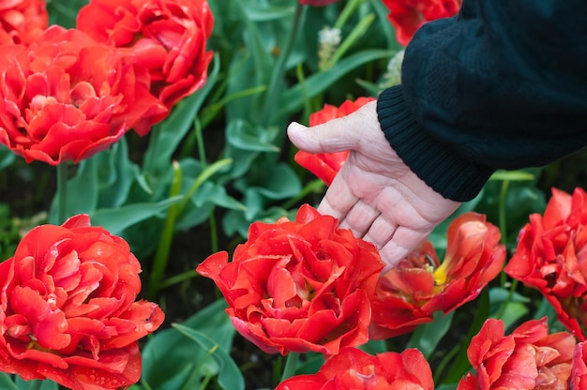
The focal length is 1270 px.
Which is the closer of the two, pixel <176, 2> or pixel <125, 301>?
Answer:
Pixel <125, 301>, by the look of it.
How far into the scene is the open tulip flower at <298, 285>, counting from the camera? No need to be exact.
Answer:
72 centimeters from the camera.
Camera-to-ribbed knit cuff at <428, 151> range? No need to be exact.
Answer:
82 centimeters.
From this vantage point, how far off is pixel <582, 101>? No need to be exact.
Answer:
Maybe 76 centimeters.
I need the actual distance from the open tulip flower at <298, 285> to the ribbed knit cuff at <428, 151>, not the on-screen one. No need to be exact.
Answer:
The distance is about 15 centimeters.
